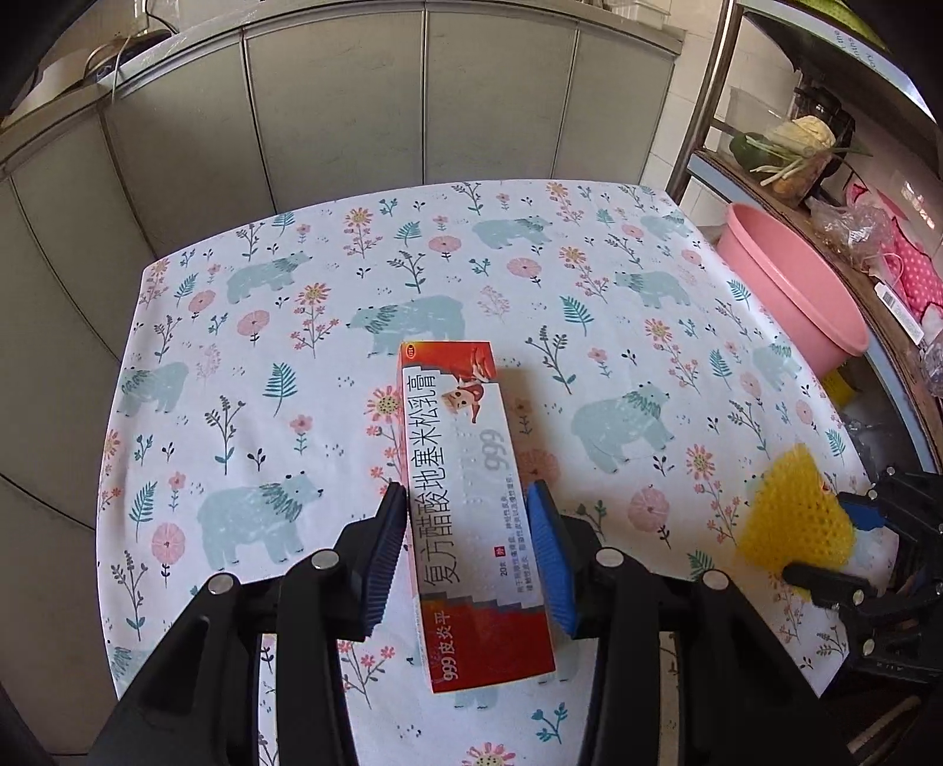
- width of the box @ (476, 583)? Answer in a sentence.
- The box @ (476, 583) is approximately 39 mm in width.
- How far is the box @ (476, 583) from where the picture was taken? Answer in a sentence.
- Along the camera's viewing axis, the box @ (476, 583) is 105 mm out.
